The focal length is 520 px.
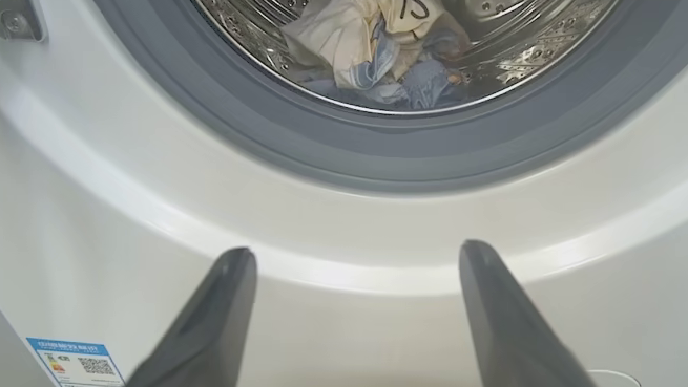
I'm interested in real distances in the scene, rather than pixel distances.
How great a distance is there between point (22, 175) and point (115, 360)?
0.645 ft

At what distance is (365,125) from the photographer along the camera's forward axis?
33.2 centimetres

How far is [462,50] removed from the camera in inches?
17.56

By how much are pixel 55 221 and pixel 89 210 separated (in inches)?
1.11

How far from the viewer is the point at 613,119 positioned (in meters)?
0.272

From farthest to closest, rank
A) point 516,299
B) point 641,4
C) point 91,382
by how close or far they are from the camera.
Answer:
1. point 91,382
2. point 641,4
3. point 516,299

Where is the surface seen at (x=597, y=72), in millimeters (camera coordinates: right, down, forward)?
(139, -66, 272)

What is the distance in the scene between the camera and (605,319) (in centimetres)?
36.0

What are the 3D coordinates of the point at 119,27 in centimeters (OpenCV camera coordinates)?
(-11.2, -8.2, 25.5)

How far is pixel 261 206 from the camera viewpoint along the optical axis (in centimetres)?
33.2

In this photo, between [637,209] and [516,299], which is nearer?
[516,299]

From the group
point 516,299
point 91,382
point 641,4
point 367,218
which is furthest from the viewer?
point 91,382

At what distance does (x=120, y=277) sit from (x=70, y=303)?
57mm

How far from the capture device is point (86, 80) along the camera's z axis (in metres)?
0.275

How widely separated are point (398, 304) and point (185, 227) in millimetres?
152

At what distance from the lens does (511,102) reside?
1.023 feet

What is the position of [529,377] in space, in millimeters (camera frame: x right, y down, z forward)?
(25, 25, 68)

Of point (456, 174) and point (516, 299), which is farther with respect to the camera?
point (456, 174)

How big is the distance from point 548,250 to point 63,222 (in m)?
0.308

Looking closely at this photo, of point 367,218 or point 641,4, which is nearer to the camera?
point 641,4

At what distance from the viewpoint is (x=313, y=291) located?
13.97 inches

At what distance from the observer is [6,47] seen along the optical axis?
0.261 m

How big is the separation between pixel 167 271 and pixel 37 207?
0.087m
